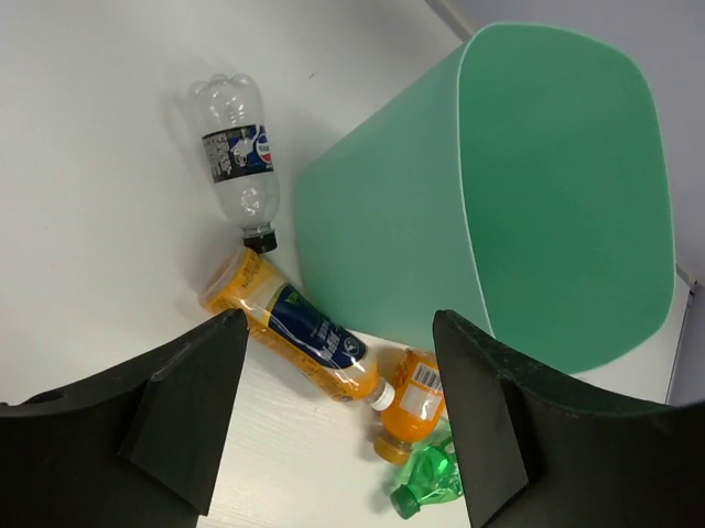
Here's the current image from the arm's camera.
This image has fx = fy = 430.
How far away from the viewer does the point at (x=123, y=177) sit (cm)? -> Around 37.1 cm
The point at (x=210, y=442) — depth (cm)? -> Around 11.2 cm
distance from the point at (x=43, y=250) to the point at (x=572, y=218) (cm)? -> Around 44.3 cm
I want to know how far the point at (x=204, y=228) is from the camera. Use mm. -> Around 402 mm
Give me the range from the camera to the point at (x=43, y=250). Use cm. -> Around 34.1 cm
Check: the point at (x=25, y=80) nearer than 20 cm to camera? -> No
